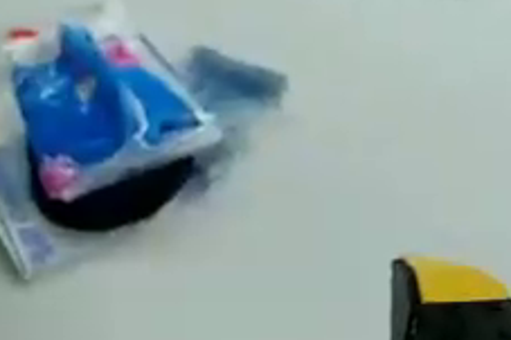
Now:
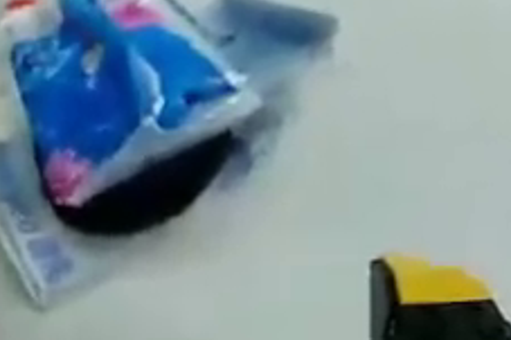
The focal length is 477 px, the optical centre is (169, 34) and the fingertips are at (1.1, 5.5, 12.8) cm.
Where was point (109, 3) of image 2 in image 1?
[102, 44]
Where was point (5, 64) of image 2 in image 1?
[7, 82]
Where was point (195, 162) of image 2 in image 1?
[163, 179]
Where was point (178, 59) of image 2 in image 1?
[157, 96]
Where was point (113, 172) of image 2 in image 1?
[101, 177]
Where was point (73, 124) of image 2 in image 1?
[66, 137]
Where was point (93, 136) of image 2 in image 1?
[84, 147]
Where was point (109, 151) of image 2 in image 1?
[98, 160]
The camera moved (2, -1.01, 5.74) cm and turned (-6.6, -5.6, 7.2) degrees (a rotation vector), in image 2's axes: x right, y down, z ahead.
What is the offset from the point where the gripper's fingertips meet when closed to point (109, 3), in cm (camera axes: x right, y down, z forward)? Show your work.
In image 1: (102, 44)
Lens distortion: small
With the camera's turn undone = (102, 44) rotated by (6.6, 5.6, -7.2) degrees = (147, -5)
Disparity in x = 147 - 109 = 38 px
Pixels from centre = 147 - 169 = -22 px
Depth = (focal length × move right - pixels from centre × move ahead) / disparity = (477 × 2 - (-22) × 5.74) / 38 = (954 - (-126.28)) / 38 = 1080.28 / 38 = 28.4 cm
Right of the camera = (x - centre x) × depth / focal length = (109 - 169) × 28.4 / 477 = -3.6 cm
Down from the camera = (y - centre y) × depth / focal length = (3 - 34) × 28.4 / 477 = -1.8 cm
Offset = (right, down, depth) - fingertips = (-3.6, -1.8, 28.4) - (1.1, 5.5, 12.8) = (-4.7, -7.3, 15.6) cm
Between the fingers? no
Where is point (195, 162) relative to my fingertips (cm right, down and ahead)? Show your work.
In image 1: (163, 179)
Lens distortion: small
With the camera's turn undone = (163, 179) rotated by (6.6, 5.6, -7.2) degrees = (224, 118)
Disparity in y = 118 - 162 = -44 px
Pixels from centre = 118 - 34 = 84 px
Depth = (focal length × move down - pixels from centre × move ahead) / disparity = (477 × (-1.01) - 84 × 5.74) / (-44) = (-481.77 - 482.16) / (-44) = -963.93 / (-44) = 21.9 cm
Right of the camera ≈ 1.3 cm
Down from the camera ≈ 6.1 cm
Offset = (right, down, depth) - fingertips = (1.3, 6.1, 21.9) - (1.1, 5.5, 12.8) = (0.2, 0.6, 9.1) cm
Between the fingers? no
